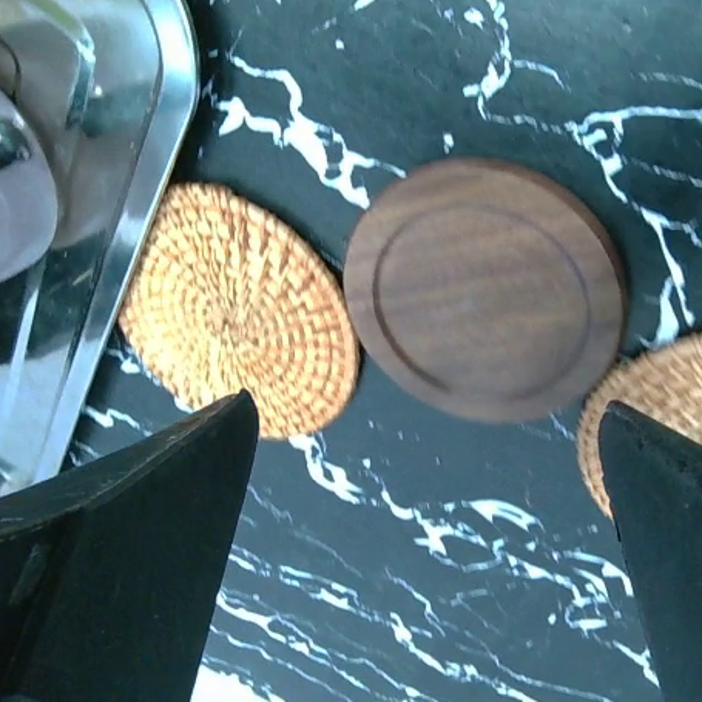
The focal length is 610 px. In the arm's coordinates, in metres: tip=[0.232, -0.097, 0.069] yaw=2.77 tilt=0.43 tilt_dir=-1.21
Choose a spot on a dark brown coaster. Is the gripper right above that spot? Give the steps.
Dark brown coaster: at (485, 306)
Spot straight below the gripper: (474, 316)
Offset right in the image ≈ 0.003 m
Offset up in the image ≈ 0.003 m
Image right, in the arm's axes = (cos(yaw), sin(yaw)) = (cos(2.77), sin(2.77)) = (-0.932, 0.363)
Image up, in the arm's axes = (-sin(yaw), cos(yaw)) = (-0.363, -0.932)
Move = offset right · image right + offset up · image up = 0.003 · (-0.932, 0.363) + 0.003 · (-0.363, -0.932) = (-0.004, -0.002) m
New position = tip + move = (0.232, -0.097) + (-0.004, -0.002) = (0.228, -0.099) m
Length of the move = √((-0.004)² + (-0.002)²) = 0.004 m
Lined up (within 0.02 m)? 0.004 < 0.02, so yes
